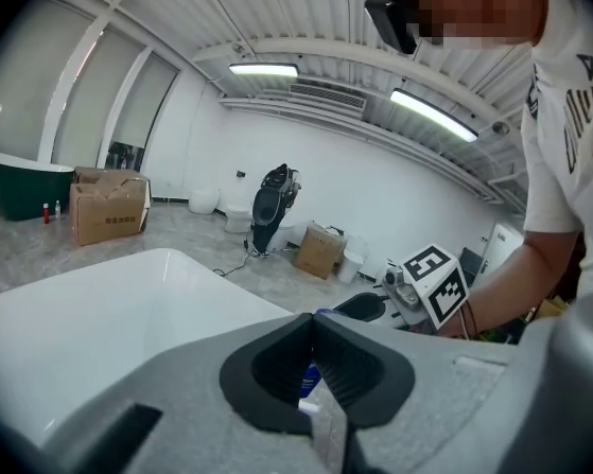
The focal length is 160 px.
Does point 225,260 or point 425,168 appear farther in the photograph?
point 425,168

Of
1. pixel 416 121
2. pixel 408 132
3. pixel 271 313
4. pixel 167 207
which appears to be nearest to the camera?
pixel 271 313

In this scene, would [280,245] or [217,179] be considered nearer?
[280,245]

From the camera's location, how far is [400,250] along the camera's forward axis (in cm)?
289.7

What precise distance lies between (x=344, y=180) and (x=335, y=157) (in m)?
0.508

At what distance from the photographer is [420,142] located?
2.413 meters

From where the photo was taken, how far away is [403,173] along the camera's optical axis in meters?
2.657

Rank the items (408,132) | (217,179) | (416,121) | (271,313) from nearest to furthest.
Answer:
(271,313) < (416,121) < (408,132) < (217,179)

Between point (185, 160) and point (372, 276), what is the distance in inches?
190.28

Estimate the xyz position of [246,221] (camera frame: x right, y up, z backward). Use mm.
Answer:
(-951, 302, -3008)

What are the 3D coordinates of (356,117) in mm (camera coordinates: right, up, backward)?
(994, 2062, -2250)

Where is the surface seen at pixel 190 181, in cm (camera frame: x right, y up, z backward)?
(-257.0, 131.9, -344.0)

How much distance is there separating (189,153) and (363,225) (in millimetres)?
4115

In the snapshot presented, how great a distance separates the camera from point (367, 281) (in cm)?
294.8

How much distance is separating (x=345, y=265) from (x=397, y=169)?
2.175 metres

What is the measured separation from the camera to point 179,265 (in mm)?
660

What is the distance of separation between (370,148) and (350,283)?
8.673ft

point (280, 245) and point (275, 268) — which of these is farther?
point (280, 245)

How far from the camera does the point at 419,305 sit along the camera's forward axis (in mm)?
152

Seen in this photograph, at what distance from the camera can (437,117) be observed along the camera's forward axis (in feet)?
4.067

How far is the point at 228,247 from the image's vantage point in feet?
7.565

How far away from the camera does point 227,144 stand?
135.33 inches

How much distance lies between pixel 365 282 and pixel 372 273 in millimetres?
353
